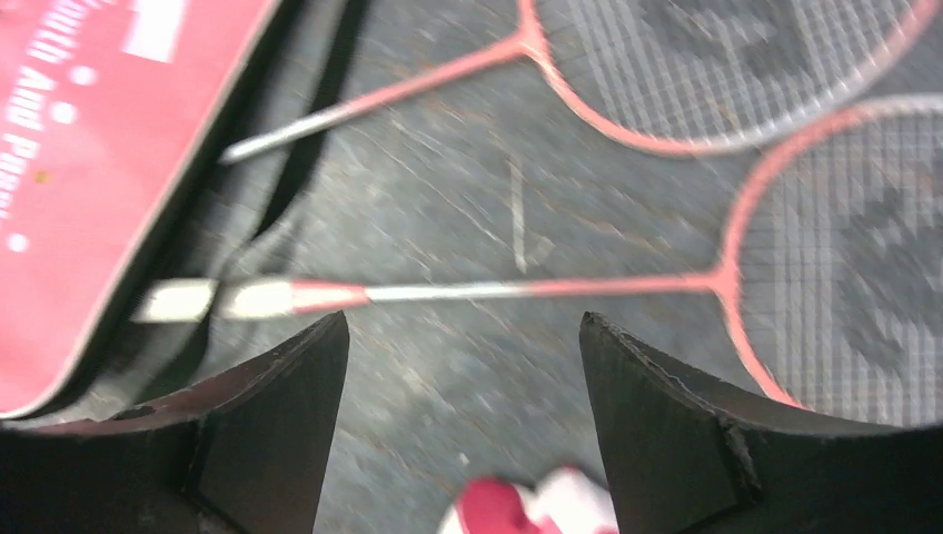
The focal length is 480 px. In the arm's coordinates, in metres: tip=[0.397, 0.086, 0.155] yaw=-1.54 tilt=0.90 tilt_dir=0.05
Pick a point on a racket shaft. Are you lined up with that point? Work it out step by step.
Racket shaft: at (505, 49)
Going straight down, the gripper lands at: (473, 299)
Error right in the picture ≈ 0.020 m
Error up in the picture ≈ 0.152 m
Picture right, in the arm's axes = (cos(yaw), sin(yaw)) = (cos(-1.54), sin(-1.54)) = (0.031, -1.000)
Picture up, in the arm's axes = (-sin(yaw), cos(yaw)) = (1.000, 0.031)
Move = error right * picture right + error up * picture up = 0.020 * (0.031, -1.000) + 0.152 * (1.000, 0.031) = (0.153, -0.015) m
Target = tip + move = (0.397, 0.086) + (0.153, -0.015) = (0.550, 0.071) m
Length of the move = sqrt(0.153^2 + (-0.015)^2) = 0.154 m
Lined up (within 0.02 m)? 0.154 >= 0.02, so no
